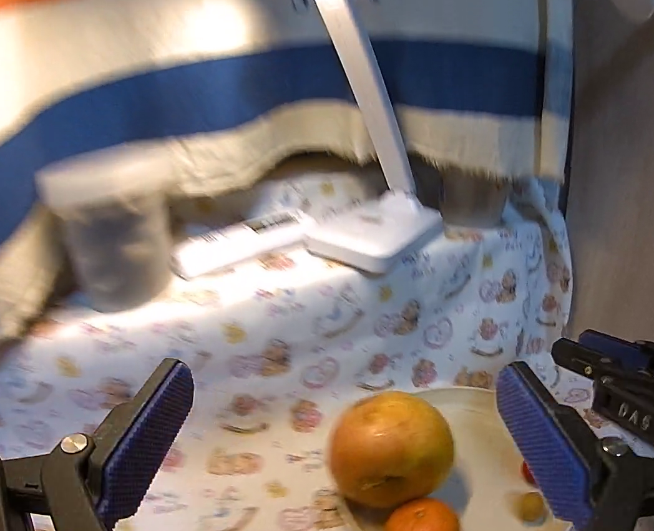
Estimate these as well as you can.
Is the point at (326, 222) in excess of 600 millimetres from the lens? no
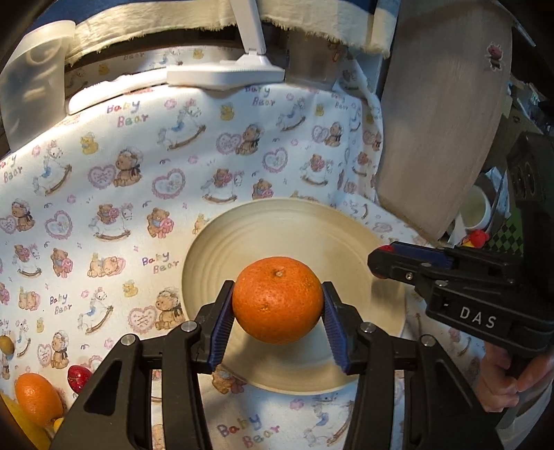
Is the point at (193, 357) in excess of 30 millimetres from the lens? yes
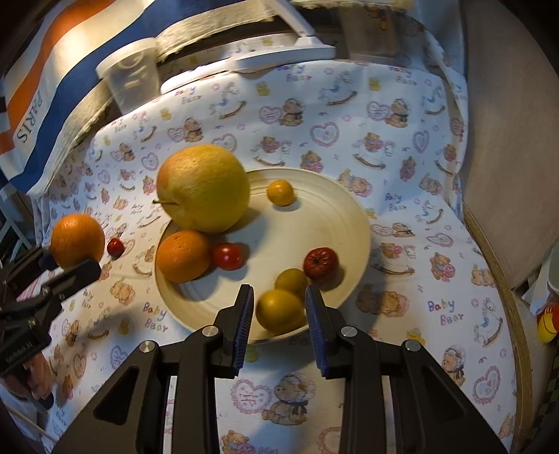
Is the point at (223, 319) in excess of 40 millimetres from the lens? yes
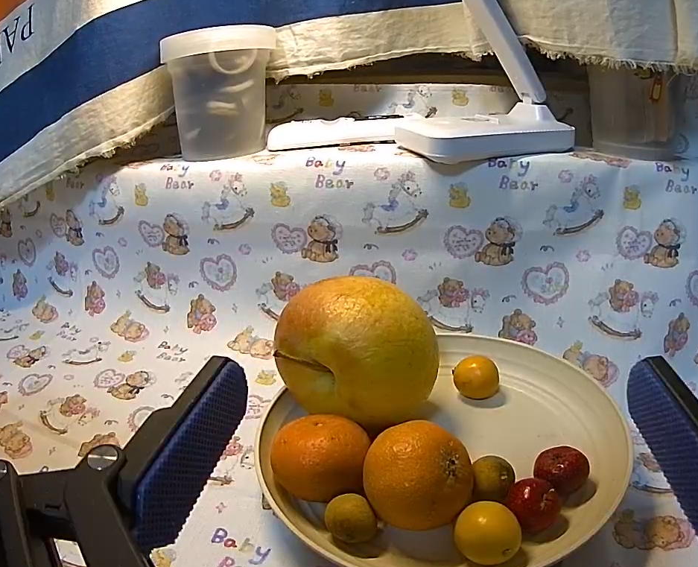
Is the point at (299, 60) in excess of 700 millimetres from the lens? no
